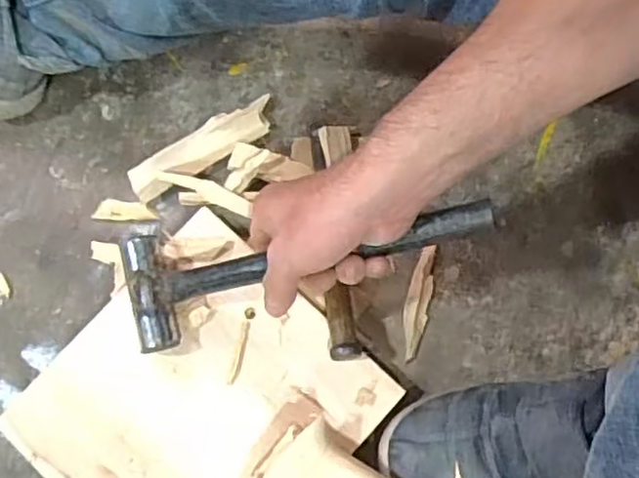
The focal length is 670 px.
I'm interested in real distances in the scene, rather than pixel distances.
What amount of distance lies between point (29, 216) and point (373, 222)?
0.353 metres

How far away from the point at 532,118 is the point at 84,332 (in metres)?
0.391

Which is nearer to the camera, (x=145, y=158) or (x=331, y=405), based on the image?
(x=331, y=405)

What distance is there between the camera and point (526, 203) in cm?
57.8

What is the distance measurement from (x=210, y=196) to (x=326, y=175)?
7.44 inches

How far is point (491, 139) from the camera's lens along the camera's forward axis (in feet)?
1.190

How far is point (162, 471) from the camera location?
1.690 feet

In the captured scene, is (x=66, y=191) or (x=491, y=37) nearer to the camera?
(x=491, y=37)

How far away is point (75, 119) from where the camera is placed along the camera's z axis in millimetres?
619

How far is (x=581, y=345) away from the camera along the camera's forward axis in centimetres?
54.4

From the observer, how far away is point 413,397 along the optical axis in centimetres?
53.8

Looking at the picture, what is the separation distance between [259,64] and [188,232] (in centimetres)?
18.0

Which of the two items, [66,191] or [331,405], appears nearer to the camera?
[331,405]

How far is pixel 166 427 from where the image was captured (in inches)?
20.59

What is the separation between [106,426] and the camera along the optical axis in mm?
527

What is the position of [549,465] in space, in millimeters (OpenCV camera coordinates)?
(158, 156, 457)

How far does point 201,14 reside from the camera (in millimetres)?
512

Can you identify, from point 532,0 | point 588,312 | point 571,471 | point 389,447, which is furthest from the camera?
point 588,312

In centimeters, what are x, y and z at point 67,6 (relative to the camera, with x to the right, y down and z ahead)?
(-19.2, -17.8, 50.9)

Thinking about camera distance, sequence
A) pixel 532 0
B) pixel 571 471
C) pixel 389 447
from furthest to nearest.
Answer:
pixel 389 447 > pixel 571 471 > pixel 532 0

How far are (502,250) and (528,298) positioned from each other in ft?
0.149

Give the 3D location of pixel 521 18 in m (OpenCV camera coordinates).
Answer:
(0.100, -0.109, 0.328)

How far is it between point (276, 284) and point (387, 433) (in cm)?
15.8
